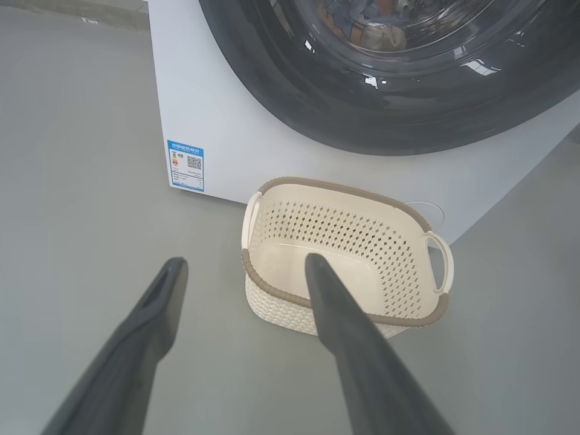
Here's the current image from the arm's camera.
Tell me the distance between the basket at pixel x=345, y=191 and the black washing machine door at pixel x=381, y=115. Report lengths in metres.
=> About 0.151 m.
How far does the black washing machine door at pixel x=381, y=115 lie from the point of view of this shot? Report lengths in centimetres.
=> About 36.7 cm.
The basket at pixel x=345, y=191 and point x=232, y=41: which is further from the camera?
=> The basket at pixel x=345, y=191.
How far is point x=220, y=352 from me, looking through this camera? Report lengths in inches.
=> About 15.6 in.
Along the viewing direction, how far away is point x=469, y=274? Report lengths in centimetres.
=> About 59.0 cm.
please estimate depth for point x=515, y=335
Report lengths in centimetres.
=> About 52.4 cm.
